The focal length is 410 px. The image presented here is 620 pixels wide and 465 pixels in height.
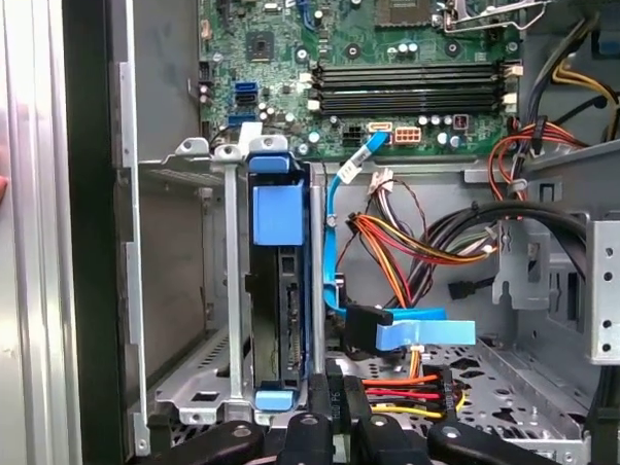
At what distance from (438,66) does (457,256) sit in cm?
14.7

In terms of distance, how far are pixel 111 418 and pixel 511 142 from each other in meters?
0.290

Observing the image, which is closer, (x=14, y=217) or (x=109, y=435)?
(x=109, y=435)

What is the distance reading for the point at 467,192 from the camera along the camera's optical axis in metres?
0.320

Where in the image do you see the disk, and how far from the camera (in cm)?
(288,314), 18.5 cm

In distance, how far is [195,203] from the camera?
0.318 m

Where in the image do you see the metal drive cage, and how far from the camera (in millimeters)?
(193, 397), 196 millimeters

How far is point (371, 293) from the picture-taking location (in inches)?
12.98

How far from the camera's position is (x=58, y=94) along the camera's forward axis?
347 mm

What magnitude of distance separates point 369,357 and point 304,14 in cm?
25.1

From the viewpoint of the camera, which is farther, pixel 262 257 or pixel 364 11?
pixel 364 11

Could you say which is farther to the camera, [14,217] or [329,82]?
[14,217]

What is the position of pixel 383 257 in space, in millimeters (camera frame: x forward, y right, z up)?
(254, 46, -16)

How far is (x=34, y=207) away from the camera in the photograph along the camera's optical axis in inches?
13.87

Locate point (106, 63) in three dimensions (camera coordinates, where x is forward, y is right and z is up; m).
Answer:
(0.165, -0.083, 0.069)

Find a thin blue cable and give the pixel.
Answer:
(331, 199)

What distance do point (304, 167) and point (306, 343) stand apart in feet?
0.270

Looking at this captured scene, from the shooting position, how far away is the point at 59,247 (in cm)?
35.3

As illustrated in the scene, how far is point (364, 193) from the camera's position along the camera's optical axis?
323mm

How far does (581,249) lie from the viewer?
0.211 metres
